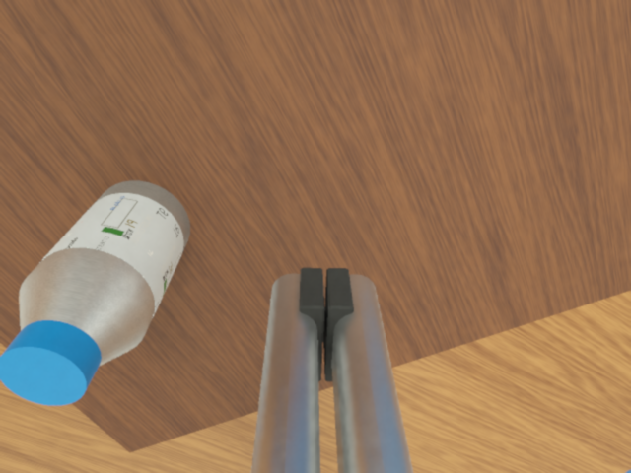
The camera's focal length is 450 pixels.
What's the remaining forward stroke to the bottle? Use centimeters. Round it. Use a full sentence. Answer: The fingertips would draw even with the bottle after a forward move of 4 cm.
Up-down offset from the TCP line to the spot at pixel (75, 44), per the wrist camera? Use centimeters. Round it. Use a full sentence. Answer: Looking through the wrist camera, the vertical separation between the gripper's forward line and the spot at pixel (75, 44) is 5 cm up.
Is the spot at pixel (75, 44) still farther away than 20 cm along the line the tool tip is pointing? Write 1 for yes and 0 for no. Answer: 0
